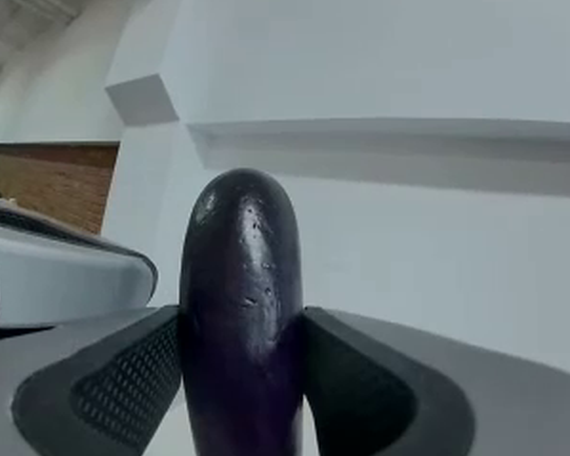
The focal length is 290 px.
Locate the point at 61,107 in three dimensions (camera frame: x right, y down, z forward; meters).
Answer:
(-1.952, -0.984, 1.895)

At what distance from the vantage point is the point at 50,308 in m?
0.08

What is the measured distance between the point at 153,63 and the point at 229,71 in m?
0.33

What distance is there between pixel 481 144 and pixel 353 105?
0.43 meters

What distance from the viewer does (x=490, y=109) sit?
679 millimetres

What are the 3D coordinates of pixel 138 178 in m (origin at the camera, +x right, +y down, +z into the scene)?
(-0.681, -0.213, 1.207)

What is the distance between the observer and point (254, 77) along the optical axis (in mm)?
988

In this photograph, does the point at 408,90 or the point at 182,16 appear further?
the point at 182,16

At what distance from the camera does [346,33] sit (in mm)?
848

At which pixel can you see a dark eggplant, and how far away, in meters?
(239,256), 0.102 meters

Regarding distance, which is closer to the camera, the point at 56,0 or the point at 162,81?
the point at 162,81

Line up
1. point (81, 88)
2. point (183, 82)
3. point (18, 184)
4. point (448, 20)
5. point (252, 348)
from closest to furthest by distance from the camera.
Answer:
point (252, 348)
point (448, 20)
point (183, 82)
point (81, 88)
point (18, 184)

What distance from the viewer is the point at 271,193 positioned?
4.39 inches

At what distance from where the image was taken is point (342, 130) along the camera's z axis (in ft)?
3.13

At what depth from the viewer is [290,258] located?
10.9 centimetres

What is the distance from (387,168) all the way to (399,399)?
957 mm

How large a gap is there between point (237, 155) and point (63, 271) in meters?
1.17

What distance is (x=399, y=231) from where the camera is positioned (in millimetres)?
917
